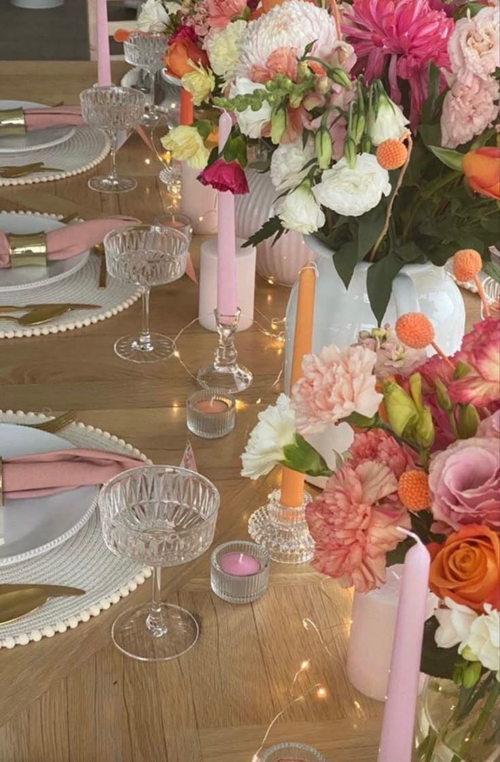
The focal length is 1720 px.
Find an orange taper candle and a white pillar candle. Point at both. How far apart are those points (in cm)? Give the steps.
Orange taper candle: at (299, 352), depth ~ 151.5 cm
White pillar candle: at (376, 635), depth ~ 140.0 cm
Offset in the image plane ~ 24.1 cm
Depth offset = 151.5 - 140.0 = 11.5 cm
Straight-line distance = sqrt(offset in the image plane**2 + depth offset**2) = sqrt(24.1**2 + 11.5**2) = 26.7 cm
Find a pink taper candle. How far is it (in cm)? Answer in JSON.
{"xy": [226, 236], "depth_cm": 178.3}
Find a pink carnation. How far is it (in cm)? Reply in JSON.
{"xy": [356, 525], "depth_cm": 114.2}
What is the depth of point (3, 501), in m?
1.60
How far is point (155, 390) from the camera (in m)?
1.85
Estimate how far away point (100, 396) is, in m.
1.82
